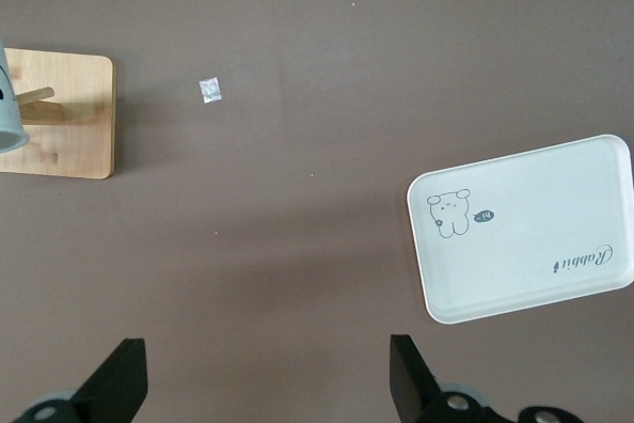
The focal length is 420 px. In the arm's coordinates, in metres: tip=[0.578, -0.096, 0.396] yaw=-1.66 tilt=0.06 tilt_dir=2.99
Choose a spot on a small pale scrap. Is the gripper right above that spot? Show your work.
Small pale scrap: pixel (209, 85)
Spot straight below the gripper: (290, 190)
Error right in the image ≈ -0.104 m
Error up in the image ≈ 0.141 m
Image right, in the arm's axes = (cos(yaw), sin(yaw)) = (cos(-1.66), sin(-1.66)) = (-0.089, -0.996)
Image up, in the arm's axes = (-sin(yaw), cos(yaw)) = (0.996, -0.089)
Move = error right × image right + error up × image up = -0.104 × (-0.089, -0.996) + 0.141 × (0.996, -0.089) = (0.150, 0.091) m
New position = tip + move = (0.578, -0.096) + (0.150, 0.091) = (0.728, -0.005) m
Distance to move = √(0.150² + 0.091²) = 0.175 m
Lined up (within 0.02 m)? 0.175 ≥ 0.02, so no
